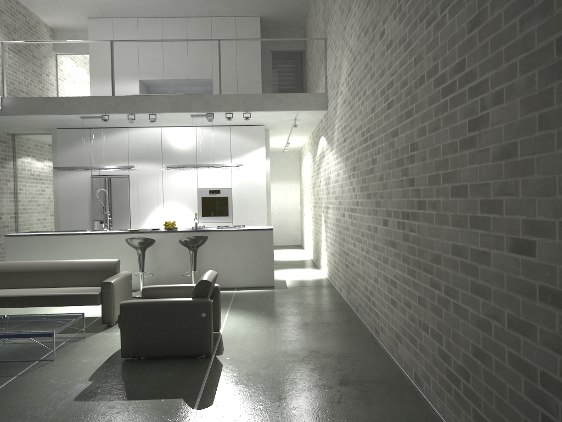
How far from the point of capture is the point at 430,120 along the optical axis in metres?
3.28

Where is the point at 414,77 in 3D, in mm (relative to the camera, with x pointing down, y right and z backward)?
(-982, 986, -3590)

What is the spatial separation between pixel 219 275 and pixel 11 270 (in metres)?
3.06

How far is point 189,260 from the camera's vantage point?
8.06 metres

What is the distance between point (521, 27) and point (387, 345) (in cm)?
322

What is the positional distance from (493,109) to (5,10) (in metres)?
11.1

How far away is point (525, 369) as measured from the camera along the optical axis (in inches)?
83.8

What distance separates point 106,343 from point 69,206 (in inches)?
221

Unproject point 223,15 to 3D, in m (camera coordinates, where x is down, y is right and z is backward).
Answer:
(-4.78, -1.42, -11.93)

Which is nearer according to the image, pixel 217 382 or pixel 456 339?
pixel 456 339

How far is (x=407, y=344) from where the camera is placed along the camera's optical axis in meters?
3.93

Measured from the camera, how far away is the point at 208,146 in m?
9.92

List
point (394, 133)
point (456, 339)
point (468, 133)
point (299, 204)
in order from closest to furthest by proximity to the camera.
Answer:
point (468, 133)
point (456, 339)
point (394, 133)
point (299, 204)

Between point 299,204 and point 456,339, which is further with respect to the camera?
point 299,204

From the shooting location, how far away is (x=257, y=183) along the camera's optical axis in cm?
997

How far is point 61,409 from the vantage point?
11.3ft

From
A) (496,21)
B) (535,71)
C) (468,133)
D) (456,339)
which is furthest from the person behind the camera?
(456,339)

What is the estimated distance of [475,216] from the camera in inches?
102

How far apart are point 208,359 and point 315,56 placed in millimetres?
7550

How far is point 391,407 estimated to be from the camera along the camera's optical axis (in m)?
3.34

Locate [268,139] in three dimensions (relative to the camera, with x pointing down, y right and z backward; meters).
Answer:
(-1.55, -0.27, -10.60)

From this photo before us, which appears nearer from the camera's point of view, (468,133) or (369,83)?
(468,133)

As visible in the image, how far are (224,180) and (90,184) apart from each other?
8.84ft
